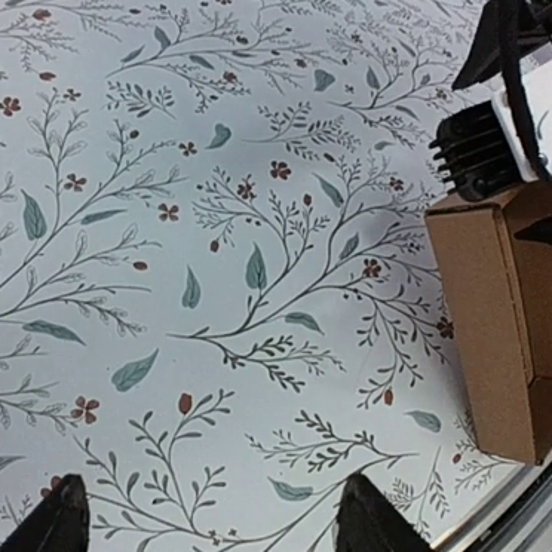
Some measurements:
Query: Checking: how far is the box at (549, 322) from my camera right now (cm)?
Result: ~30 cm.
Query: Side of the box with respect to the end effector: left or right?
Result: Right.
